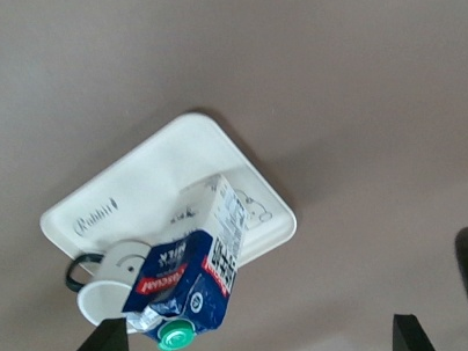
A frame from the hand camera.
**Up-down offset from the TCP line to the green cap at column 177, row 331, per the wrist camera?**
down: 130 mm

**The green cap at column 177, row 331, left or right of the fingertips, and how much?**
left: 91 mm

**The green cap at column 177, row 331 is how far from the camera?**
416 mm

